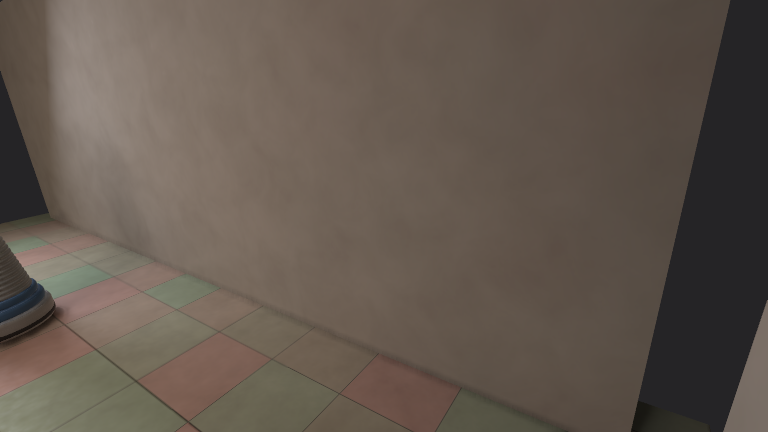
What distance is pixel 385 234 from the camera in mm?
1863

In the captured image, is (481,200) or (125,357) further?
(125,357)

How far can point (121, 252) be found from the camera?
3693 mm

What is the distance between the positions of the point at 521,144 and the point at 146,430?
6.710 ft

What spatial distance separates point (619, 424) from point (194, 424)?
183.2cm

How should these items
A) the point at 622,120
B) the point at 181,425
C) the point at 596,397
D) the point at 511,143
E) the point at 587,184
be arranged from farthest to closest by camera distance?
1. the point at 181,425
2. the point at 596,397
3. the point at 511,143
4. the point at 587,184
5. the point at 622,120

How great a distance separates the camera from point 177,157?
273.4 cm

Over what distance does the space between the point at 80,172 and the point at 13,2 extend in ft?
5.440

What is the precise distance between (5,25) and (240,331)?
426.1 centimetres

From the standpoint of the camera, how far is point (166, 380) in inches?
78.70

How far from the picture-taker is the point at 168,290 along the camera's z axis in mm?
2931

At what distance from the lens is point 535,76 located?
1291mm

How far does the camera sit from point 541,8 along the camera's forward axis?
1.224 m

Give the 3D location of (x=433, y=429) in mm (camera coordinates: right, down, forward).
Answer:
(219, 945, 1653)

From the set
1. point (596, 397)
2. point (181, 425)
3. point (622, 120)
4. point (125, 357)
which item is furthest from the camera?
point (125, 357)

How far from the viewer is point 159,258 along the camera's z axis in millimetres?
3408

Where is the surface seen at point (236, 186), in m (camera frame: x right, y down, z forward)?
(-0.962, -0.192, 2.436)

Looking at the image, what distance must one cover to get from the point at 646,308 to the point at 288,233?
1.804 metres

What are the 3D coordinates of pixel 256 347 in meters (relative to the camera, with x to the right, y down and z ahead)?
(-0.762, 0.786, 2.232)

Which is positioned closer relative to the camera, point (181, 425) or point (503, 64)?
point (503, 64)

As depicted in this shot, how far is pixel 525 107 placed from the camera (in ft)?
4.388

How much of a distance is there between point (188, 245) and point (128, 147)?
3.215 ft

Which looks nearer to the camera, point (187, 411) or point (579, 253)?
point (579, 253)
